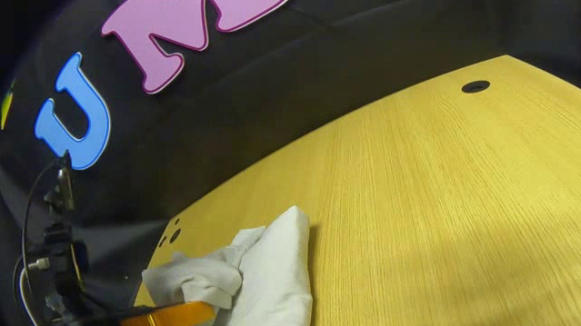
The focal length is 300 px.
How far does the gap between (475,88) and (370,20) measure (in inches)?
9.86

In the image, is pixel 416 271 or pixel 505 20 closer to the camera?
pixel 416 271

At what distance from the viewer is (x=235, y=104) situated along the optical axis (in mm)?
646

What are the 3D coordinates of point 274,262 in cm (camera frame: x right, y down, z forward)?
(-2.5, 12.9, 32.8)

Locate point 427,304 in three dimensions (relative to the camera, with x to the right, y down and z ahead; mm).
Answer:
(109, 137, 198)

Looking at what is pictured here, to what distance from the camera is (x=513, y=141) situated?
0.29m

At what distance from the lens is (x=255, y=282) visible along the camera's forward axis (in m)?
0.33

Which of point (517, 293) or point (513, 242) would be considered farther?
point (513, 242)

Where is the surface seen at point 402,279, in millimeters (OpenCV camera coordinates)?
(100, 124, 238)

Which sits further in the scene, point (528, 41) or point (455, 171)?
point (528, 41)

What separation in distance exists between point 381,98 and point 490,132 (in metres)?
0.33

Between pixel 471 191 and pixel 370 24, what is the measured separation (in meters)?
0.42

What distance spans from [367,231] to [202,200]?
65.2cm

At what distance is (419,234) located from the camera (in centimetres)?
26.9

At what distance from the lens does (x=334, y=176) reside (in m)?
0.48

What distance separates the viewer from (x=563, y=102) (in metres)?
0.28

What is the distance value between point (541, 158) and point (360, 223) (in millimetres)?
239

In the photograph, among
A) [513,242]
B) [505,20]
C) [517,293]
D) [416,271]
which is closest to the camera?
[517,293]

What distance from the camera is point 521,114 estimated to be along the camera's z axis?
0.31m

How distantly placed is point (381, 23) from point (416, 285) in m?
0.52

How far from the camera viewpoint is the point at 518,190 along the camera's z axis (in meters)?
0.23

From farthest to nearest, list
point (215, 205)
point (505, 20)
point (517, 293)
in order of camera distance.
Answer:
1. point (215, 205)
2. point (505, 20)
3. point (517, 293)

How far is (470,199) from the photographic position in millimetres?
260
